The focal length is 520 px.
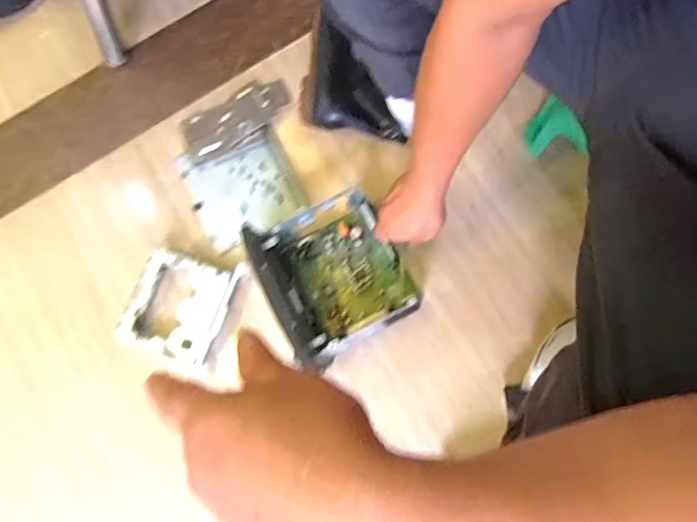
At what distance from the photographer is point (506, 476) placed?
8.53 inches

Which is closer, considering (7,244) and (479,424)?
(479,424)

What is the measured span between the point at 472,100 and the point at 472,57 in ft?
0.168

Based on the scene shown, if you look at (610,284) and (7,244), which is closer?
(610,284)

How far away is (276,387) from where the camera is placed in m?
0.255

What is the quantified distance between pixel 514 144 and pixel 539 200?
0.106 metres

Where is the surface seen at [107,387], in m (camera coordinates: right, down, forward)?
(-0.343, 0.183, 0.845)

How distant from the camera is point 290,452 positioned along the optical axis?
8.62 inches

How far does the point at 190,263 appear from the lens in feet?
2.707

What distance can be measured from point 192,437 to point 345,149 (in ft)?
2.137

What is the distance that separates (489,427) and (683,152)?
0.481m

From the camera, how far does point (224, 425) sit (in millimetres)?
235

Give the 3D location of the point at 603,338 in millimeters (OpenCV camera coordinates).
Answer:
(180, 55, 342)

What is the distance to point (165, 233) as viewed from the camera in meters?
0.896

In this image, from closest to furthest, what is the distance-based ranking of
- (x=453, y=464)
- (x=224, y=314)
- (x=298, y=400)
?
(x=453, y=464), (x=298, y=400), (x=224, y=314)

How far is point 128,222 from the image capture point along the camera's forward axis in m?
0.900

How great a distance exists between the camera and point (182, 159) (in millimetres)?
888

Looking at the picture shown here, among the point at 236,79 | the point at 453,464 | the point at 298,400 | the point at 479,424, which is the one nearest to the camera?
the point at 453,464

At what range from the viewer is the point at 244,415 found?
23.6 centimetres

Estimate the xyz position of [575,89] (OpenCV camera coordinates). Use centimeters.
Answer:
(20.8, -15.7, 44.1)

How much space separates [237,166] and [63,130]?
29.5 centimetres

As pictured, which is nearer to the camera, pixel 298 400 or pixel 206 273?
pixel 298 400

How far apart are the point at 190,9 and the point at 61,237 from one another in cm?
43.1
